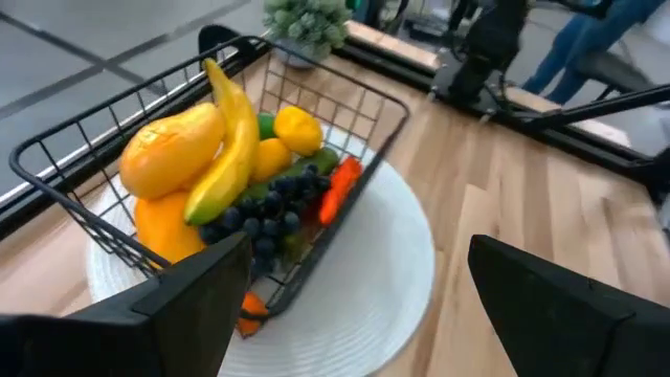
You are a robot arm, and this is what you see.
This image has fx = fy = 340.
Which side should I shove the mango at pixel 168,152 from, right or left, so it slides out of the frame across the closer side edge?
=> Right
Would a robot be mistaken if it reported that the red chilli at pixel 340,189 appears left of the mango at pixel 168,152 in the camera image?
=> Yes
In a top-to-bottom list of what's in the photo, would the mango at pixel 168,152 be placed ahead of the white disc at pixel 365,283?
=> Yes
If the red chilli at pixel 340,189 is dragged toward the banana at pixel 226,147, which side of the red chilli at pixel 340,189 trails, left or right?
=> Right
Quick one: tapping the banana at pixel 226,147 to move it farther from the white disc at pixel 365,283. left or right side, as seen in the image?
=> Right
